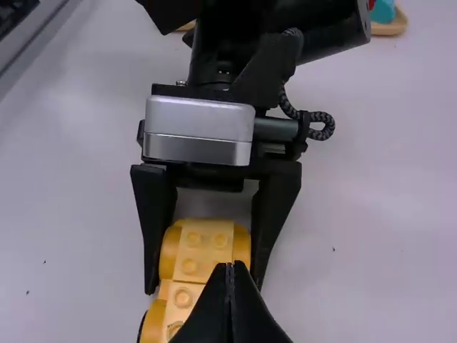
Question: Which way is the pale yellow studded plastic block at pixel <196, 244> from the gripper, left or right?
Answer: Left.

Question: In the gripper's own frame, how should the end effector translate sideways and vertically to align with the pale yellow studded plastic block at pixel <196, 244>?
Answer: 0.8 inches left, then 1.4 inches down.

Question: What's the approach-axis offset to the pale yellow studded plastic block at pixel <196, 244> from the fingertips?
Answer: Approximately 2.4 inches.

